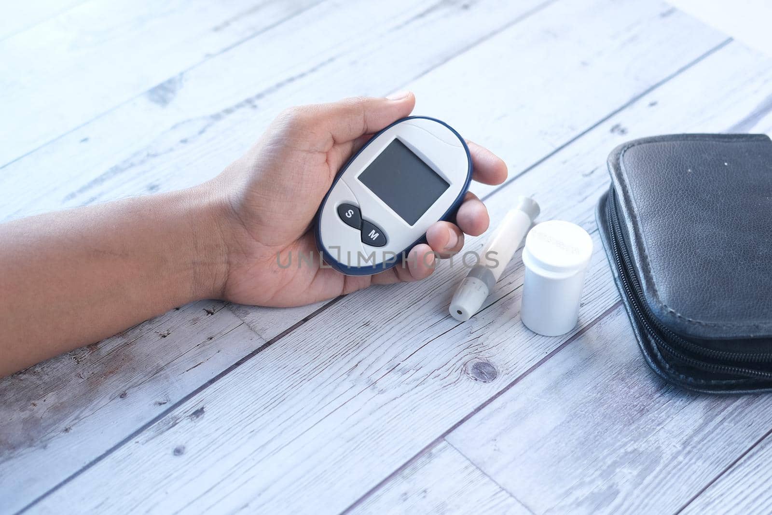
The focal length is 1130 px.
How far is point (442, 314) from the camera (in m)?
0.622
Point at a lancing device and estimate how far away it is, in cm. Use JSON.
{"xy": [493, 258], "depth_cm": 62.8}
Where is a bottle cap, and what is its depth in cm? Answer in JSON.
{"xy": [558, 247], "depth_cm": 56.5}
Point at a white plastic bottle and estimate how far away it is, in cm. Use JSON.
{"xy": [554, 275], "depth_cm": 56.4}
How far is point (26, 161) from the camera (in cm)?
72.3
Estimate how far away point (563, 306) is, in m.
0.586
